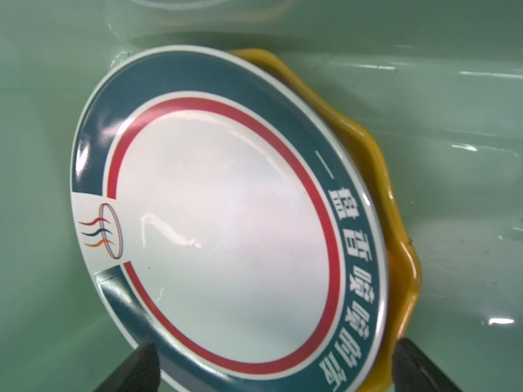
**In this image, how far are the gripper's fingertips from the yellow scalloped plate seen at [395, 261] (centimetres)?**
5.5 centimetres

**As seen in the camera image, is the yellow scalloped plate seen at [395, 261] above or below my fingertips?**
above

